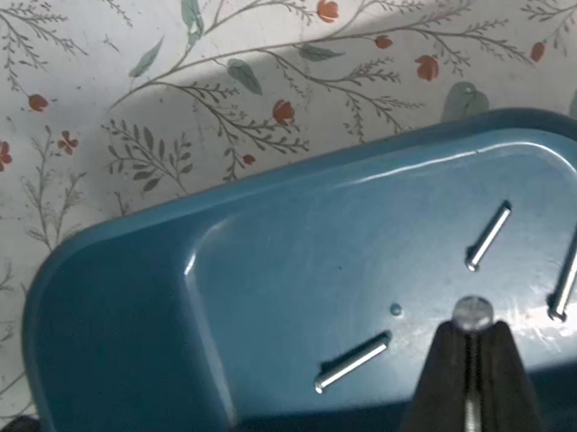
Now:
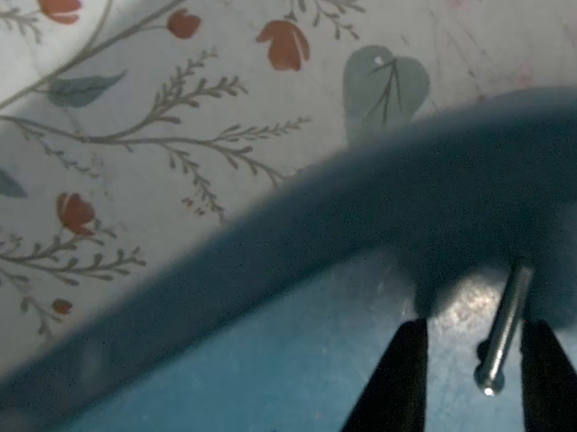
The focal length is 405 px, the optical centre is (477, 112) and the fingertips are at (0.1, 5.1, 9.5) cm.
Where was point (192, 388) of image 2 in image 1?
[305, 228]
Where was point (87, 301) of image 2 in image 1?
[265, 160]
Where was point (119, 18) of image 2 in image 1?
[353, 28]
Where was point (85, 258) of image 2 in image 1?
[276, 137]
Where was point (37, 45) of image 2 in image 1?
[306, 26]
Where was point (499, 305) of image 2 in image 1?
[485, 227]
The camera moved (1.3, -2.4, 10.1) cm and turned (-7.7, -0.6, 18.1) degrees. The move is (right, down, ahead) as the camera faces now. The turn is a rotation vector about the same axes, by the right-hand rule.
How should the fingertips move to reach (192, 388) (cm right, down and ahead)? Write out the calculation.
Match in image 1: (305, 228)
Lens distortion: small
Corrected for the turn = (305, 228) rotated by (7.7, 0.6, -18.1) degrees = (350, 216)
Shift in y = 216 - 388 = -172 px
Pixels from centre = 216 - 112 = 104 px
Depth = (focal length * move down - pixels from centre * move ahead) / shift = (405 * (-2.4) - 104 * 10.1) / (-172) = (-972 - 1050.4) / (-172) = -2022.4 / (-172) = 11.8 cm
Right of the camera ≈ -8.4 cm
Down from the camera ≈ 7.6 cm
From the fingertips = (right, down, depth) - fingertips = (-8.4, 7.6, 11.8) - (0.1, 5.1, 9.5) = (-8.5, 2.5, 2.3) cm
If I closed now, would that point be between the fingertips? no
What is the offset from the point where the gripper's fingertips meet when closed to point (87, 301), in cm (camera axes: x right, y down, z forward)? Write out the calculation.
Match in image 1: (265, 160)
Lens distortion: small
Corrected for the turn = (265, 160) rotated by (7.7, 0.6, -18.1) degrees = (290, 167)
Shift in x = 290 - 87 = 203 px
Pixels from centre = 290 - 477 = -187 px
Depth = (focal length * move right - pixels from centre * move ahead) / shift = (405 * 1.3 - (-187) * 10.1) / 203 = (526.5 - (-1888.7)) / 203 = 2415.2 / 203 = 11.9 cm
Right of the camera ≈ -11.5 cm
Down from the camera ≈ 5.2 cm
From the fingertips = (right, down, depth) - fingertips = (-11.5, 5.2, 11.9) - (0.1, 5.1, 9.5) = (-11.6, 0.1, 2.4) cm
If I closed now, would that point be between the fingertips? no
